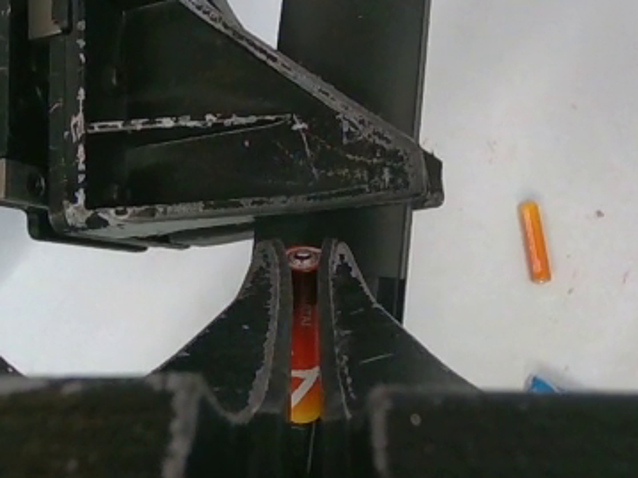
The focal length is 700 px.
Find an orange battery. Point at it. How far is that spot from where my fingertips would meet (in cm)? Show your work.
Where the fingertips would meet: pixel (307, 261), depth ≈ 14.9 cm
Orange battery: pixel (528, 212), depth ≈ 37.2 cm
Ahead = object depth - fingertip depth = 37.2 - 14.9 = 22.3 cm
Right of the fingertips ≈ 11.6 cm
Down from the fingertips ≈ -0.1 cm
Straight-line distance = sqrt(ahead^2 + right^2 + down^2) = sqrt(22.3^2 + 11.6^2 + (-0.1)^2) = 25.1 cm
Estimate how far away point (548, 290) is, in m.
0.360
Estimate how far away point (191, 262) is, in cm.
40.4
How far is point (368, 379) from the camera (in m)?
0.080
